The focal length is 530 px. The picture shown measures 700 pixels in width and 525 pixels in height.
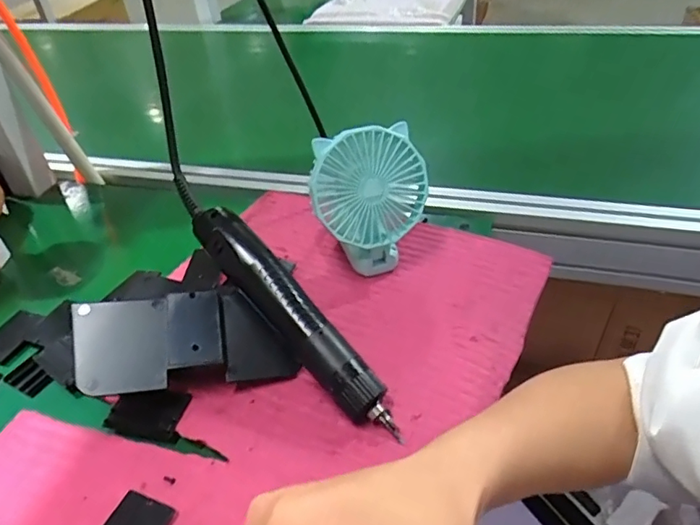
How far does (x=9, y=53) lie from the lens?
23.90 inches

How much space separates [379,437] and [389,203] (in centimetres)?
19.5

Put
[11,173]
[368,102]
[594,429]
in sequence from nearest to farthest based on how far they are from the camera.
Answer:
1. [594,429]
2. [11,173]
3. [368,102]

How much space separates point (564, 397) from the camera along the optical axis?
0.335 meters

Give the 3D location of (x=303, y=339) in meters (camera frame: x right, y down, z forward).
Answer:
(-0.033, 0.055, 0.380)

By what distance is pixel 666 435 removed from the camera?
0.938 ft

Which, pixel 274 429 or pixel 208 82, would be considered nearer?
pixel 274 429

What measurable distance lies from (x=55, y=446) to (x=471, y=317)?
32.6cm

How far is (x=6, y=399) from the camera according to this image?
1.383 ft

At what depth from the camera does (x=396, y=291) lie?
47.5 centimetres

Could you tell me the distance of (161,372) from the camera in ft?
1.232

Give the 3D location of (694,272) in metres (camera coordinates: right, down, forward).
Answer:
(0.348, 0.011, 0.539)

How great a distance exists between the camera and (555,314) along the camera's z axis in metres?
0.936

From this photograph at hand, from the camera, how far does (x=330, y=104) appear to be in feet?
4.389

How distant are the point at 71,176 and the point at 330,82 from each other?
0.696 meters

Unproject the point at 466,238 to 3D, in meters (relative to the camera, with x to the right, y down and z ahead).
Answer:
(0.114, -0.024, 0.524)

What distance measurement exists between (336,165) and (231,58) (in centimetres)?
91.2

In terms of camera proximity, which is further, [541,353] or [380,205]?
[541,353]

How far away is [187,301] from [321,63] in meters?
0.918

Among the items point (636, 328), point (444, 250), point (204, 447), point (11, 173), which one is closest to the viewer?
point (204, 447)

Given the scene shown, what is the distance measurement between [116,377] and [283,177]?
0.342 m

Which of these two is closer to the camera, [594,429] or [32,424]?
[594,429]

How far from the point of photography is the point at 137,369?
0.373m
